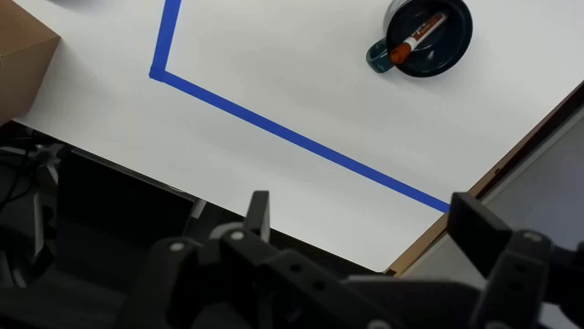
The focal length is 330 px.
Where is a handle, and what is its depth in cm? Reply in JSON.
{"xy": [380, 63], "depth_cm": 48.9}
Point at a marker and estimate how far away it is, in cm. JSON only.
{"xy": [398, 55], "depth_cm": 43.0}
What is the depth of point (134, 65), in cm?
59.3
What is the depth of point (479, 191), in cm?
178.5
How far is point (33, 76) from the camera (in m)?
0.572
